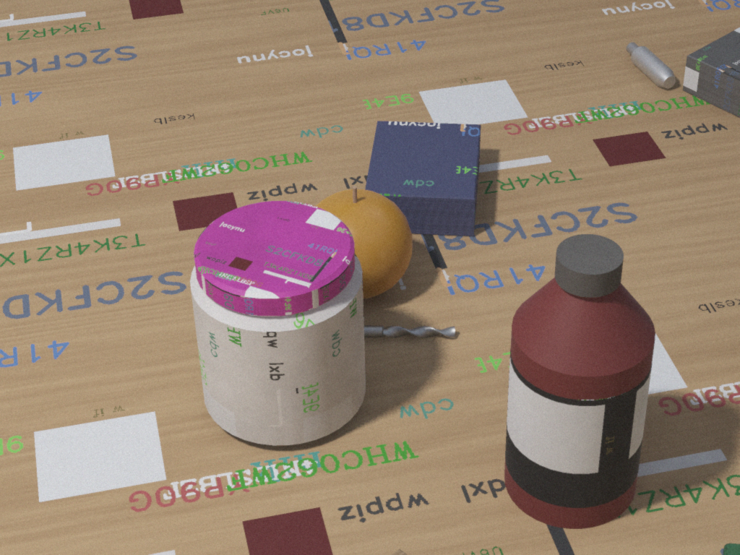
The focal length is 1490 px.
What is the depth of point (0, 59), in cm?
110.4
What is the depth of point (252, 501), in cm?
74.8
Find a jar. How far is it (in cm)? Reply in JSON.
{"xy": [279, 322], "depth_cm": 72.4}
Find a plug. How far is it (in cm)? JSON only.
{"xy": [651, 66], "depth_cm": 105.2}
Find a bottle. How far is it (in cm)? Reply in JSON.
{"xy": [578, 390], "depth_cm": 67.3}
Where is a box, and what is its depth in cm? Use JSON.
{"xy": [428, 173], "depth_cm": 92.2}
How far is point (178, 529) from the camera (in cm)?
73.5
